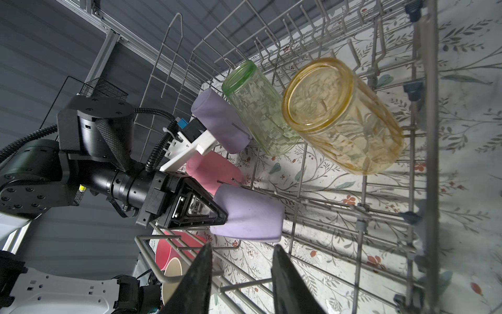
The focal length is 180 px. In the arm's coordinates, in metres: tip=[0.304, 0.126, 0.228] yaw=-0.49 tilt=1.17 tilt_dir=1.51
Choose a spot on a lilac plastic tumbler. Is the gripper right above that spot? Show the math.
Lilac plastic tumbler: pixel (255, 212)
Where the gripper would land: (352, 261)
Error right in the picture: about -0.094 m
Error up in the picture: about 0.057 m
Picture right, in the arm's axes = (cos(yaw), sin(yaw)) = (cos(-0.49), sin(-0.49)) = (0.882, -0.471)
Picture up, in the arm's axes = (-sin(yaw), cos(yaw)) = (0.471, 0.882)
Move = error right * picture right + error up * picture up = -0.094 * (0.882, -0.471) + 0.057 * (0.471, 0.882) = (-0.056, 0.095) m
Target = tip + move = (0.304, 0.126) + (-0.056, 0.095) = (0.248, 0.221) m
Length of the move = sqrt((-0.056)^2 + 0.095^2) = 0.110 m
Lined up (within 0.02 m)? 0.110 >= 0.02, so no
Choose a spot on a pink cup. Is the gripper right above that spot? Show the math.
Pink cup: pixel (210, 168)
Where the gripper would land: (352, 261)
Error right in the picture: about -0.177 m
Error up in the picture: about 0.139 m
Picture right, in the arm's axes = (cos(yaw), sin(yaw)) = (cos(-0.49), sin(-0.49)) = (0.882, -0.471)
Picture up, in the arm's axes = (-sin(yaw), cos(yaw)) = (0.471, 0.882)
Move = error right * picture right + error up * picture up = -0.177 * (0.882, -0.471) + 0.139 * (0.471, 0.882) = (-0.091, 0.206) m
Target = tip + move = (0.304, 0.126) + (-0.091, 0.206) = (0.213, 0.332) m
Length of the move = sqrt((-0.091)^2 + 0.206^2) = 0.225 m
Lined up (within 0.02 m)? 0.225 >= 0.02, so no
